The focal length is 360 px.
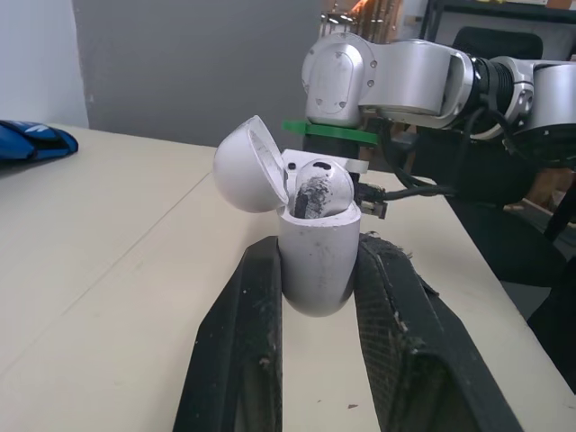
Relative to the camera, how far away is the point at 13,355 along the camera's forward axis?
0.217 m

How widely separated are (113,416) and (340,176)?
19.6cm

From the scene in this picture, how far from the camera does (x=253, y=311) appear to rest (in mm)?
65

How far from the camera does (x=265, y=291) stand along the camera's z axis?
69mm

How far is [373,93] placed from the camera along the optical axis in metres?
0.247

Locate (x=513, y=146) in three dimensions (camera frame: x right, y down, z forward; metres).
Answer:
(0.186, -0.057, 0.287)

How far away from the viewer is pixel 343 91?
0.818 ft

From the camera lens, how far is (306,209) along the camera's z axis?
3.21 inches

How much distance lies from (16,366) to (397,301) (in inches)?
9.75

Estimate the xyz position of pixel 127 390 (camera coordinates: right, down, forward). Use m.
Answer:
(-0.096, 0.104, 0.205)

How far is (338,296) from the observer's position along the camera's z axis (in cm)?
8.5

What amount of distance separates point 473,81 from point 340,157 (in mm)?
112

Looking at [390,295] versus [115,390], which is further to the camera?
[115,390]

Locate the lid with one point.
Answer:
(251, 166)

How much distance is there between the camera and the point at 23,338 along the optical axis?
0.748 ft

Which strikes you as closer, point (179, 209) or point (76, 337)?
point (76, 337)

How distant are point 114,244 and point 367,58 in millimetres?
277

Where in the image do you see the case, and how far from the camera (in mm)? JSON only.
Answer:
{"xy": [317, 251], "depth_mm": 77}

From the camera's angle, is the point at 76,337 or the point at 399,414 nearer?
the point at 399,414
